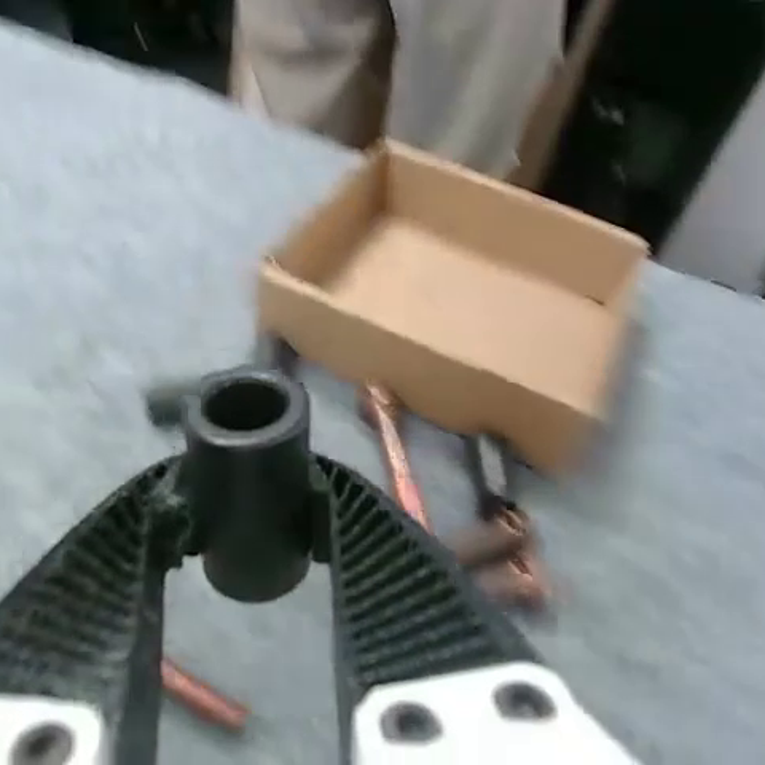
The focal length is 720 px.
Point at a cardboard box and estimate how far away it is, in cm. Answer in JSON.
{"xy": [447, 286], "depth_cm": 38.9}
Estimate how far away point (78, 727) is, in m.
0.072
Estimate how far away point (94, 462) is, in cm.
29.0
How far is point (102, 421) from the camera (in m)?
0.305
